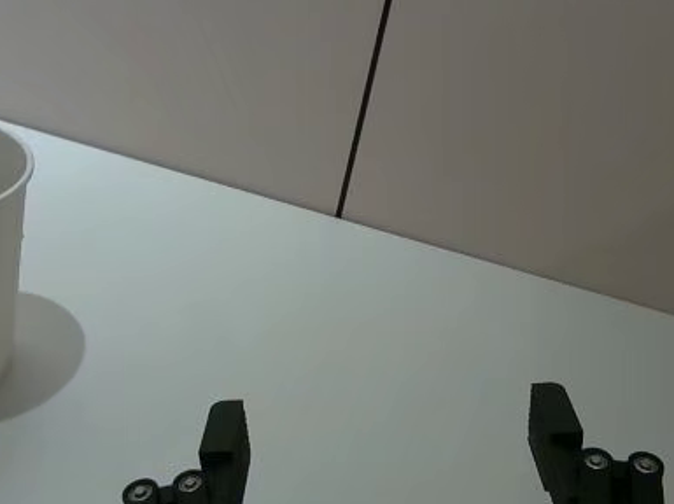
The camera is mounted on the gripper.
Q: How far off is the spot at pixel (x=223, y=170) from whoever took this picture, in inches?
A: 20.5 in.
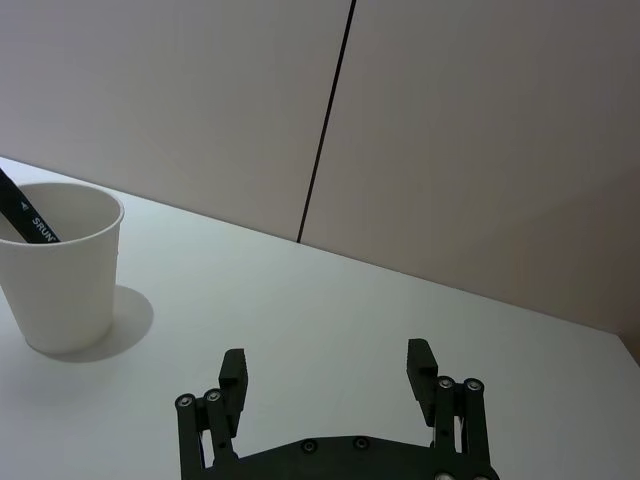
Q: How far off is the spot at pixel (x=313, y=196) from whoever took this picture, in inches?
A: 18.9 in.
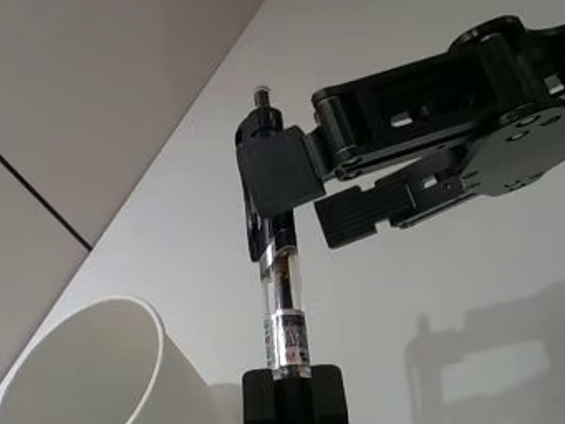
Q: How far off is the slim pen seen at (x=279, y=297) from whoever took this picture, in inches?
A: 6.9 in.
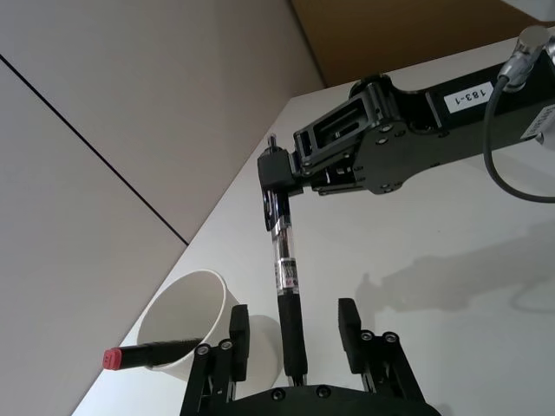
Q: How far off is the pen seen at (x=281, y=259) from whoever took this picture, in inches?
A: 7.2 in.
